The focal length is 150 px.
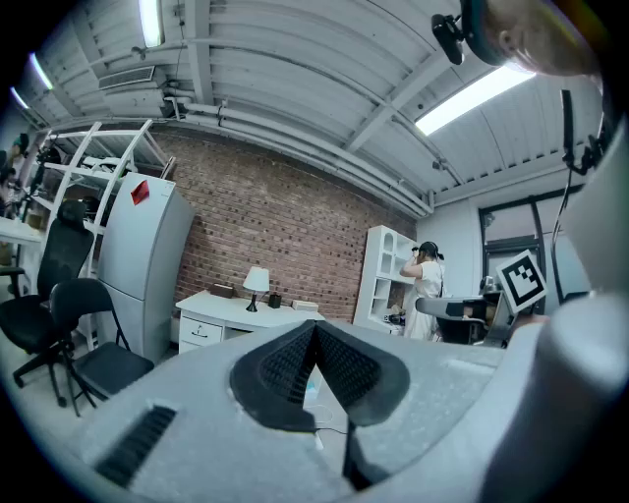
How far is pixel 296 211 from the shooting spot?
5.690ft

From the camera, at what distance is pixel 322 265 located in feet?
5.85

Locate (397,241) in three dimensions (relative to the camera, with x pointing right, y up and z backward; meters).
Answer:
(1.172, 0.084, -1.934)

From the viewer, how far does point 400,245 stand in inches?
77.02

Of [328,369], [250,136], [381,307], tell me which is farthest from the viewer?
[381,307]

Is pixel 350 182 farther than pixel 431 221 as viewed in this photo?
No

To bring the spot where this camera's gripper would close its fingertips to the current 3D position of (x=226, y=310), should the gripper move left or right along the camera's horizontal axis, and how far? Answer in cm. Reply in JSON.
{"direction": "left", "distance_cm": 65.6}

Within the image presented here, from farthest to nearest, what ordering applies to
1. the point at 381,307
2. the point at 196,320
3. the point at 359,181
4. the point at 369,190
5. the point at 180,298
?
the point at 369,190
the point at 359,181
the point at 381,307
the point at 180,298
the point at 196,320

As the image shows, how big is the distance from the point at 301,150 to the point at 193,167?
1.30m

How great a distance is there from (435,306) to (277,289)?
1551 mm

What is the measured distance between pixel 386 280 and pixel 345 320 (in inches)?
29.60

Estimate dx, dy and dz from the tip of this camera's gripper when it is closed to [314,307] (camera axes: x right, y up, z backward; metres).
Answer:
(-0.011, -0.588, -1.414)

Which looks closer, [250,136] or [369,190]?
[250,136]

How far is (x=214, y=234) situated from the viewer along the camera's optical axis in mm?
1378

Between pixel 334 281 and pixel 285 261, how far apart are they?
0.66 m

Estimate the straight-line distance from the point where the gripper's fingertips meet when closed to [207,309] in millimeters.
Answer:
1128

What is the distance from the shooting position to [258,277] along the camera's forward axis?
3.664 feet

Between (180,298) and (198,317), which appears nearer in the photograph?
(198,317)

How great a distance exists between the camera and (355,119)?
141.9 cm

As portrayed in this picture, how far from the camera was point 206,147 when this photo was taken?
4.554ft

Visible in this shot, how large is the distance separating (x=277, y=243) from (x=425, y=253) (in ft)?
5.49

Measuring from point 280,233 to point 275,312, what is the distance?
0.84 meters

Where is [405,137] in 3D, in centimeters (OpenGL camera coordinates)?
(113.6, 137.6, -142.9)

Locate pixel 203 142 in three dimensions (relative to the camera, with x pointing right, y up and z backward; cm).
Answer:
(-138.0, 130.7, -137.5)

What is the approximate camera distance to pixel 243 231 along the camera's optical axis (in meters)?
1.49

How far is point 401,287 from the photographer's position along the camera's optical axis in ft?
7.29

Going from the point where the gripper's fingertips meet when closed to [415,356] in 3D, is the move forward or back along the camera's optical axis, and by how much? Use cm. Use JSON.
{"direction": "back", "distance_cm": 5.6}
